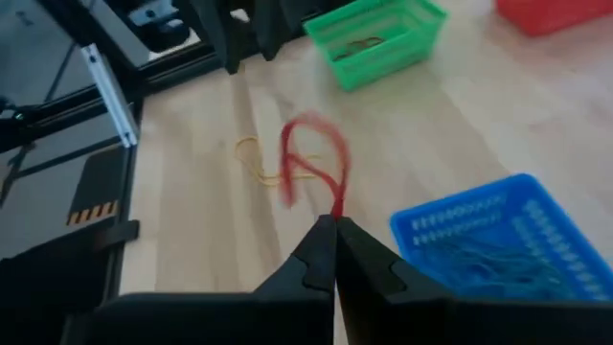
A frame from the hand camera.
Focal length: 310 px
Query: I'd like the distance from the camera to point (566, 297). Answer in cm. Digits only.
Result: 21.6
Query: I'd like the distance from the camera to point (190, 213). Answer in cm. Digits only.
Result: 36.6
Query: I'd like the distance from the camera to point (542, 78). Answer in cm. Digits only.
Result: 34.7
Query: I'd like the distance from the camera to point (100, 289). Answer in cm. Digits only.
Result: 33.7
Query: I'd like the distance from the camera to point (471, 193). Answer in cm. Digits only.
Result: 23.6
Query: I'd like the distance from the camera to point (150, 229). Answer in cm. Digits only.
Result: 36.6
